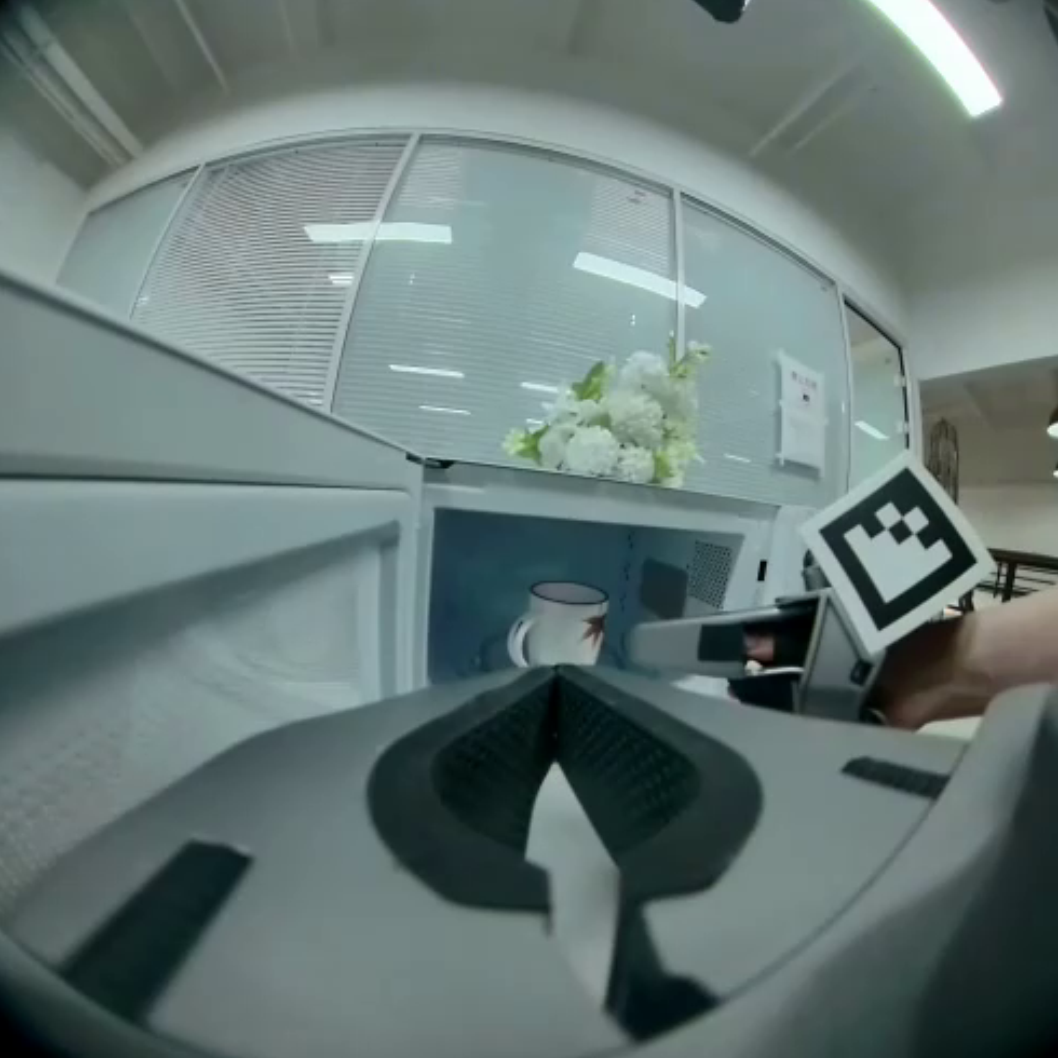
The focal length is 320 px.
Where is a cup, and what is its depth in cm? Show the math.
Position in the image: (564, 625)
Edges: (514, 624), (603, 624)
Size in pixels = 603 - 514 = 89 px
Physical size ~ 8.0 cm
Depth = focal length * physical size / size in pixels = 320 * 8.0 / 89 = 28.8 cm
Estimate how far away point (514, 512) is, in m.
0.23
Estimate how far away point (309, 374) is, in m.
0.80
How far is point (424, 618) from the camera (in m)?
0.22
